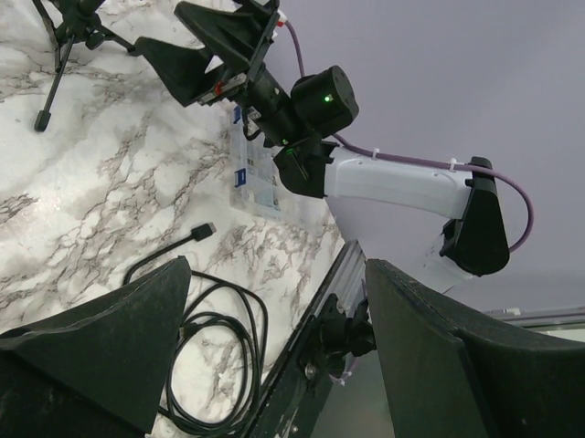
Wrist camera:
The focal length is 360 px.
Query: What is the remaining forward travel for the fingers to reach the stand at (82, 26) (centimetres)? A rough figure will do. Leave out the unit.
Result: 31
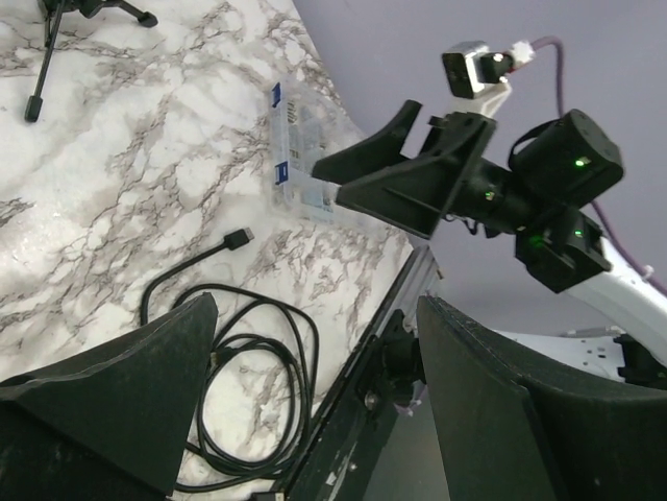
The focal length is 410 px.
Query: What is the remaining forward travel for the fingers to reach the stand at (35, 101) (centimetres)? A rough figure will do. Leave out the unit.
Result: 24
